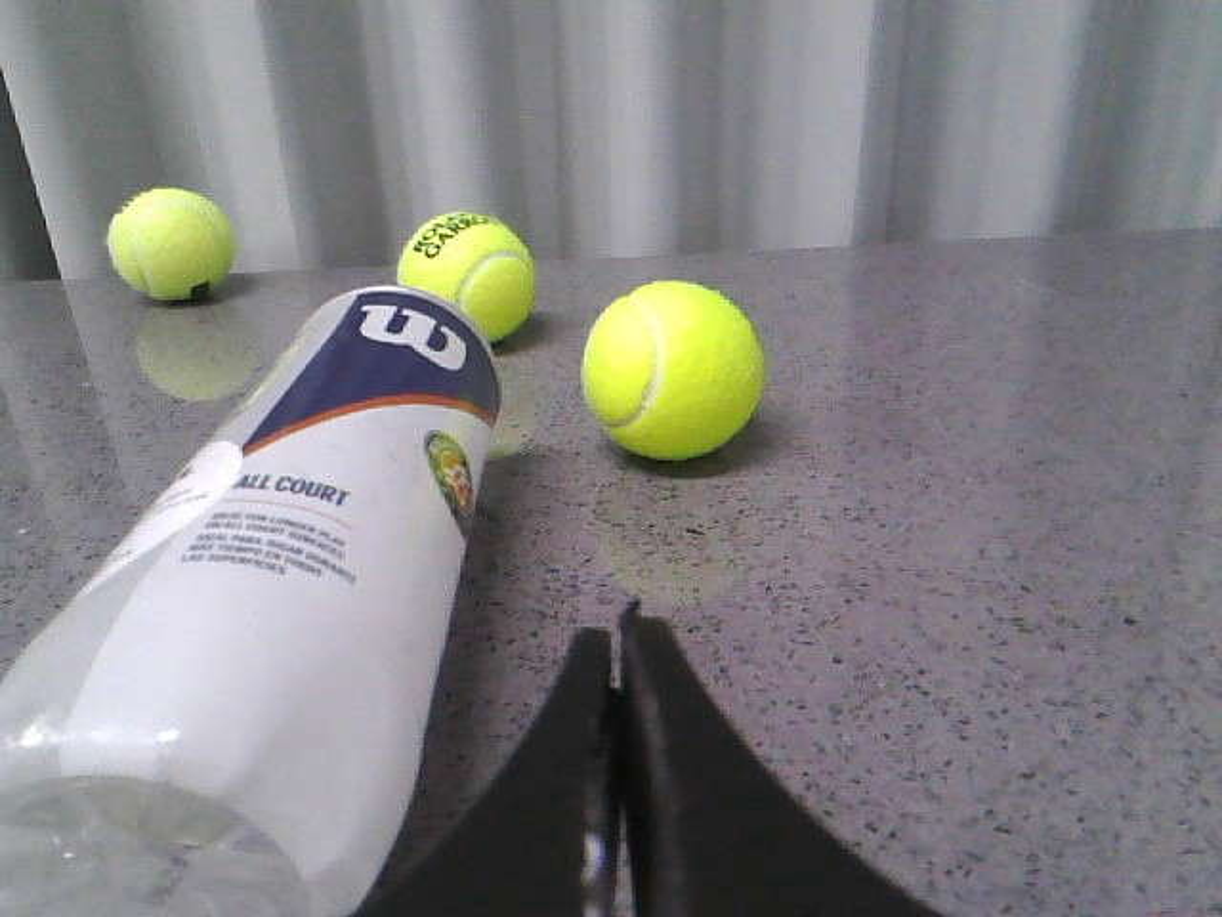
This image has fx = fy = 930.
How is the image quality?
Evenly lit but slightly soft and grainy

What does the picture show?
Three yellow-green tennis balls and a clear Wilson tennis ball tube lie on a speckled grey surface in front of a pale, ridged backdrop, with dark gripper tips in the foreground.

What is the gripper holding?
Nothing

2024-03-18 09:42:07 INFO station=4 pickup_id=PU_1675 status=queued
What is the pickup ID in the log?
The pickup ID is PU_1675.

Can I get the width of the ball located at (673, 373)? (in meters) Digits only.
0.064

